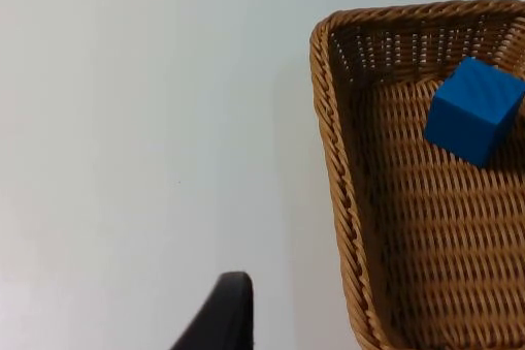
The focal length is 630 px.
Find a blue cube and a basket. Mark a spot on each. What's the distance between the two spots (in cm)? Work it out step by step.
Blue cube: at (474, 108), depth ≈ 44.6 cm
Basket: at (333, 144), depth ≈ 42.7 cm
Difference in the image plane ≈ 10.3 cm
Depth difference = 44.6 − 42.7 = 1.9 cm
Distance = √(difference in the image plane² + depth difference²) = √(10.3² + 1.9²) = 10.5 cm
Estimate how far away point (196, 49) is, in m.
0.60
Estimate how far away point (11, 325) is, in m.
0.42
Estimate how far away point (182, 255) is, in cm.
45.1
